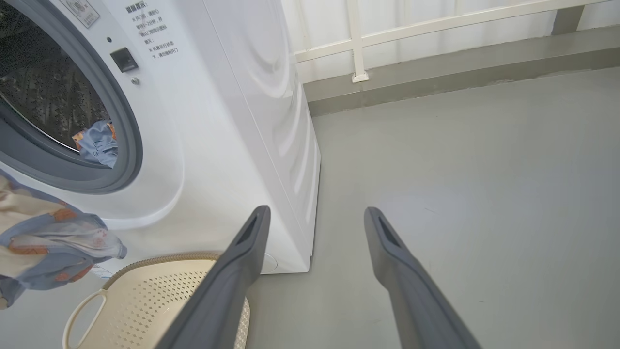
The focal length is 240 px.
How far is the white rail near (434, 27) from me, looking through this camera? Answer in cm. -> 77.9 centimeters
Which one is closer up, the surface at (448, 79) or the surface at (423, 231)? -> The surface at (423, 231)
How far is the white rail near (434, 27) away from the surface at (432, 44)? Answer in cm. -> 10.9 centimeters
